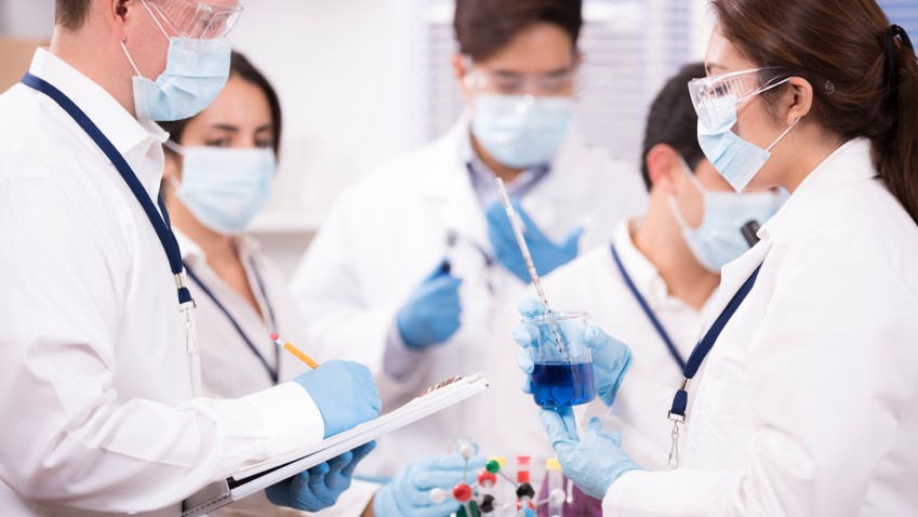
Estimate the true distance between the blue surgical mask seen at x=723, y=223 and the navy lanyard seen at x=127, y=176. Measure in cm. 77.3 centimeters
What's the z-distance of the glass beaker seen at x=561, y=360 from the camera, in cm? 134.1 centimeters
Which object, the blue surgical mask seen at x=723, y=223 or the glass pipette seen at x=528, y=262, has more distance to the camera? The blue surgical mask
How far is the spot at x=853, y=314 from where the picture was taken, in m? 1.175 meters
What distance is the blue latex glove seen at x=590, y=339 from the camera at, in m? 1.369 meters
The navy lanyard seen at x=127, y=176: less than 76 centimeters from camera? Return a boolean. False
